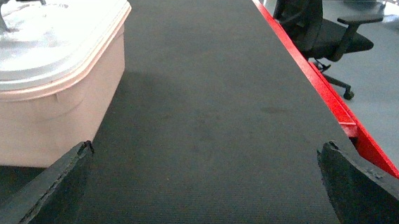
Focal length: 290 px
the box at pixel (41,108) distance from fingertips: 24.4 centimetres
